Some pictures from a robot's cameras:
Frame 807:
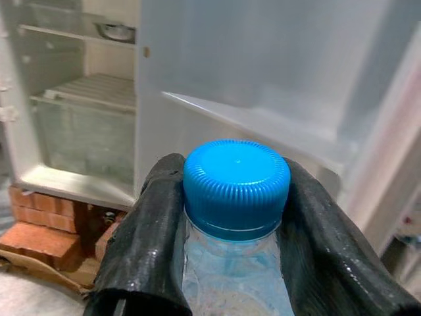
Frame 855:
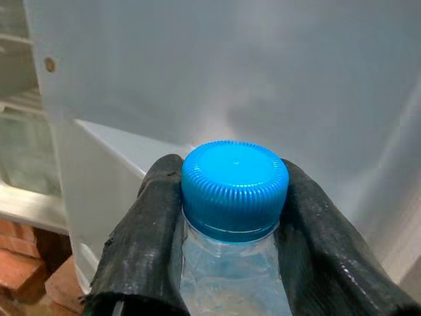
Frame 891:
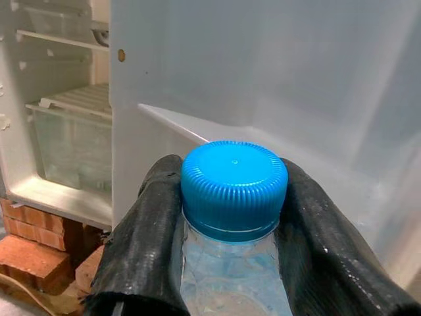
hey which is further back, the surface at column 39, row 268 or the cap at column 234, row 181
surface at column 39, row 268

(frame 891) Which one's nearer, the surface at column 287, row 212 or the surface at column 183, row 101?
surface at column 287, row 212

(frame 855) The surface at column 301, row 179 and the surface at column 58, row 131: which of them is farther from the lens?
surface at column 58, row 131

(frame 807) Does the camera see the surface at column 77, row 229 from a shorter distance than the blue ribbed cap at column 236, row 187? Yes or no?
No

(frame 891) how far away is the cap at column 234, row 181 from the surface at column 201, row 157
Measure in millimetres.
16

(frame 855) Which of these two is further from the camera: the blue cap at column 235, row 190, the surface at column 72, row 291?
surface at column 72, row 291

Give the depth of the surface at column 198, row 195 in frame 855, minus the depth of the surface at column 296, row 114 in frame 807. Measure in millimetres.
-272

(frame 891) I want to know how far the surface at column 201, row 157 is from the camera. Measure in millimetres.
79

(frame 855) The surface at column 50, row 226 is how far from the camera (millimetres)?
653

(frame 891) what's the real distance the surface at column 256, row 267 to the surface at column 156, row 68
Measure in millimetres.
329

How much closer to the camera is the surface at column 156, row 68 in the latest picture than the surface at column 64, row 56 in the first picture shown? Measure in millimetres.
453

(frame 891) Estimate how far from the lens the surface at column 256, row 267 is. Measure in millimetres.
82

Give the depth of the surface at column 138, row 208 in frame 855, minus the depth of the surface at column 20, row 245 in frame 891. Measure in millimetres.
-725

